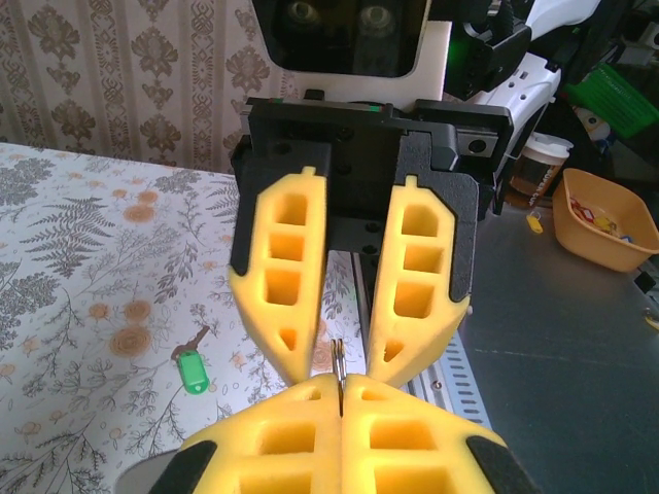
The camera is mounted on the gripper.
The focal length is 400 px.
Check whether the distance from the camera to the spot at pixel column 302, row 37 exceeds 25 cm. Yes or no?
no
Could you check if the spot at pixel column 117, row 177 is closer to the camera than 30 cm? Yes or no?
no
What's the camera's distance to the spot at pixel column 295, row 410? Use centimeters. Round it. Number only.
7
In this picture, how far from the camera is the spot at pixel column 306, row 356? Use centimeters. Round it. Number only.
11
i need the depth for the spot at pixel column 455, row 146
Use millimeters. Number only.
128
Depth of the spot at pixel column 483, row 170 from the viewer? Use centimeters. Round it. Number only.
15
